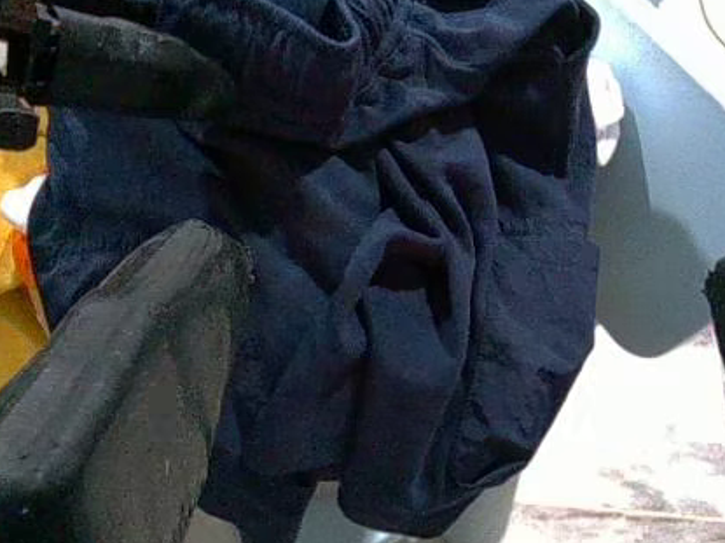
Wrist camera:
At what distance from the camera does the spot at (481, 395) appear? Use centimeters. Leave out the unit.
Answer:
29.1
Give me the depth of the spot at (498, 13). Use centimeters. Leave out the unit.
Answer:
31.1
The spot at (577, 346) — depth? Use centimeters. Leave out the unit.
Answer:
31.3
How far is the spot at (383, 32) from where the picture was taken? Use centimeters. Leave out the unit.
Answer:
28.8
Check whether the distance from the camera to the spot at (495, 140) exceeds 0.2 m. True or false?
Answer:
true
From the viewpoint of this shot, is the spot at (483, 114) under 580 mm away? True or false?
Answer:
true
